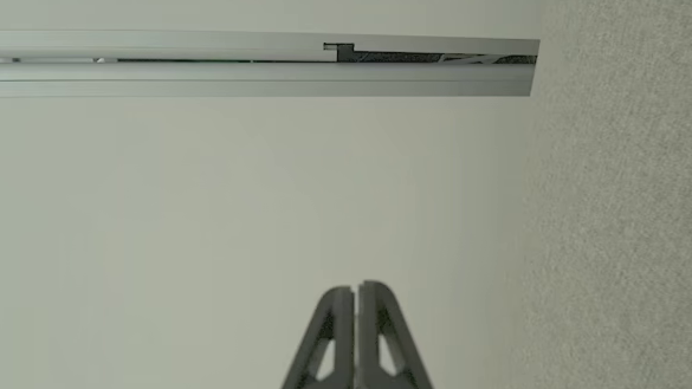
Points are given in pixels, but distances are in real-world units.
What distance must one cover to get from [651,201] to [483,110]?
0.471 m

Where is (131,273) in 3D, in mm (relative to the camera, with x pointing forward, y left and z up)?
(771, 286, -106)

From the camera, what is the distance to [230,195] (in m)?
0.731

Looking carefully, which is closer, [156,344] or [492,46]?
[492,46]

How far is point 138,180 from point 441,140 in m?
0.373

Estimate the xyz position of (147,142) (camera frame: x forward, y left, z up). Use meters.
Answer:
(0.709, 0.239, 0.061)

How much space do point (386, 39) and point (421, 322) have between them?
375 millimetres

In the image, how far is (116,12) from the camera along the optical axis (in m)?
0.657

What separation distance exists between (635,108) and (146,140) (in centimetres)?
58.1

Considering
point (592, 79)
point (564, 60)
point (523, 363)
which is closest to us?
point (592, 79)

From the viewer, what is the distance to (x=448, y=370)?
2.710ft

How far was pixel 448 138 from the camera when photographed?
70.7cm

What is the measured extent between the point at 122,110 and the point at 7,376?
0.452 meters

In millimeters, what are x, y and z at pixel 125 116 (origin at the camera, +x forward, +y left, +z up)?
(699, 259, 91)

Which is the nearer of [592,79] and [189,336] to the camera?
[592,79]

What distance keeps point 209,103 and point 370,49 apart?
0.643 feet

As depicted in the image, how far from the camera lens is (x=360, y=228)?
2.455 feet

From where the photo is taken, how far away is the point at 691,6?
0.222 meters

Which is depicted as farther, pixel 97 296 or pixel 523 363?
pixel 97 296

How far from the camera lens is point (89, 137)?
708 mm

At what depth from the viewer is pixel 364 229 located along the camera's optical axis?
748mm

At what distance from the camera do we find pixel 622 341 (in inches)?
9.82

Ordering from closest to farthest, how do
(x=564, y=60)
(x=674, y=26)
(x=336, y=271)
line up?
(x=674, y=26) < (x=564, y=60) < (x=336, y=271)
